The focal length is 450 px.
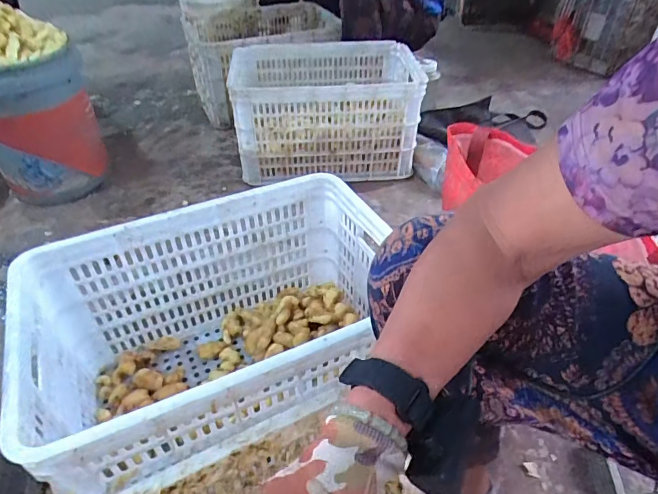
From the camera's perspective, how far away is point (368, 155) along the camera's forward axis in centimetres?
125.1

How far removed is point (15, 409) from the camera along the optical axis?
458mm

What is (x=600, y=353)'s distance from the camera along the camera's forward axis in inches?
15.58

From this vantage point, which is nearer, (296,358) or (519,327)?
(519,327)

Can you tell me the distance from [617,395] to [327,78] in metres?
1.277

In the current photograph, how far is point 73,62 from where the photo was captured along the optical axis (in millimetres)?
1044

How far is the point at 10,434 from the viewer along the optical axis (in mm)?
430

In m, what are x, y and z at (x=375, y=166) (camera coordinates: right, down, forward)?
(0.132, -0.229, 1.272)

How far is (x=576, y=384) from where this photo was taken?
410 millimetres

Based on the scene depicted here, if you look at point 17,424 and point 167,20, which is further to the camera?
point 167,20

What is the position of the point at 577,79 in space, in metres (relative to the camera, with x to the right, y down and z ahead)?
(1.034, -0.696, 1.875)

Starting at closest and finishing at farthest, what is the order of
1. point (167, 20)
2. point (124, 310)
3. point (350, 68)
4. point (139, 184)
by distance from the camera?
point (124, 310) → point (139, 184) → point (350, 68) → point (167, 20)

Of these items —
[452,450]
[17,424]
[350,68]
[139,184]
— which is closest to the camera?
[452,450]

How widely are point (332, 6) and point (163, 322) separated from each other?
1.132m

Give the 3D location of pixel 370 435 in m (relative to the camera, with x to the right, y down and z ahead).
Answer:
(0.025, 0.112, 0.261)

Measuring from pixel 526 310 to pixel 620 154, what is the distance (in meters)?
0.187

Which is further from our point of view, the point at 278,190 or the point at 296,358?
the point at 278,190

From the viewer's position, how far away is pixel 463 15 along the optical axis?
252.4 cm

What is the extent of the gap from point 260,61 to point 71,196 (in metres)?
0.658

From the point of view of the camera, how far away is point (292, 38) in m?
1.420

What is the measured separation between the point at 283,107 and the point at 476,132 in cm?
51.9

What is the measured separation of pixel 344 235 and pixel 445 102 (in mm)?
1390

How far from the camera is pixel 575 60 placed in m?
1.971
